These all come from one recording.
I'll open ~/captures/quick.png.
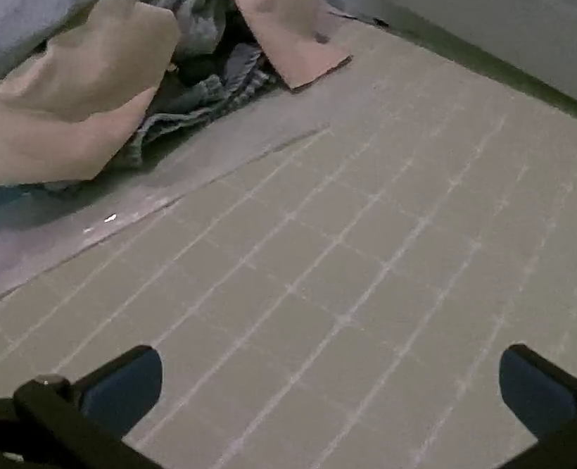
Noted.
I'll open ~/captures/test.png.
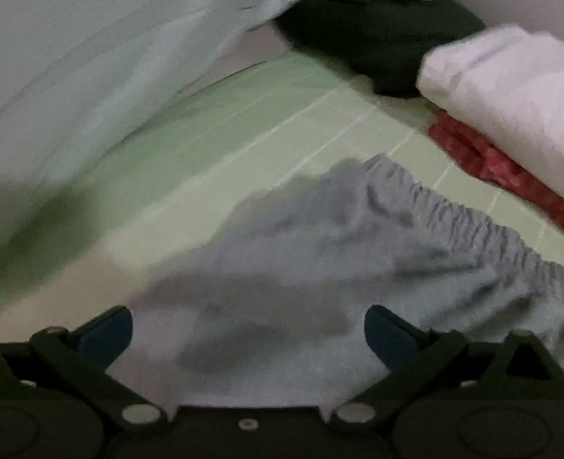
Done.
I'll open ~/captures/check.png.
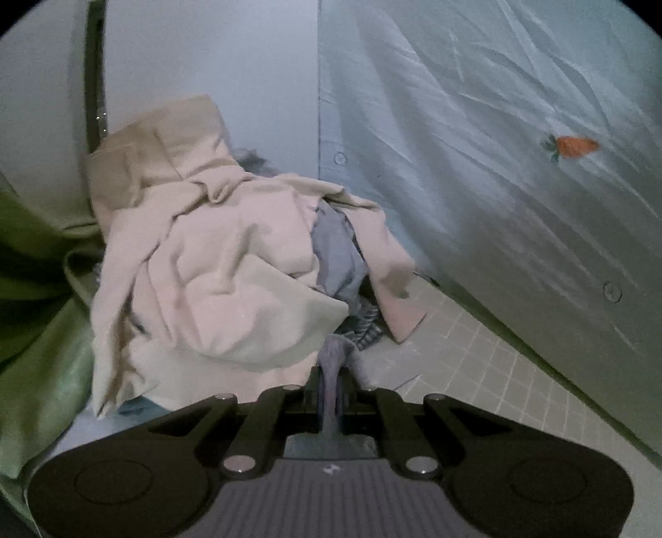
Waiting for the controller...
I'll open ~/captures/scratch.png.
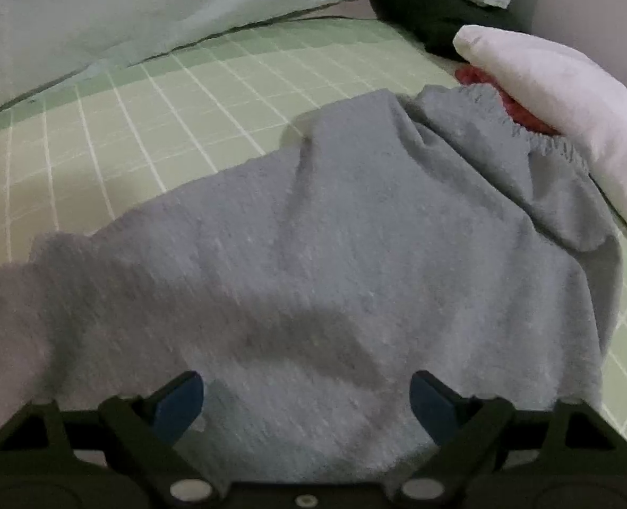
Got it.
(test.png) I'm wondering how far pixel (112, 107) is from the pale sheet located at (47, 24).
around 0.084 m
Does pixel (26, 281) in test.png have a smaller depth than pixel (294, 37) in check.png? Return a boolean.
true
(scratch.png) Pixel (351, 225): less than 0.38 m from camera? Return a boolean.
true
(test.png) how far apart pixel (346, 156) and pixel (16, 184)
around 0.233 m
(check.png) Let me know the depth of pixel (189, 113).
around 0.369 m
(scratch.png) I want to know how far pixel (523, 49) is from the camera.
around 0.351 m
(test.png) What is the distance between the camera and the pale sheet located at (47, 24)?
around 0.133 m
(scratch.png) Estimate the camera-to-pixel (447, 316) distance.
around 0.189 m
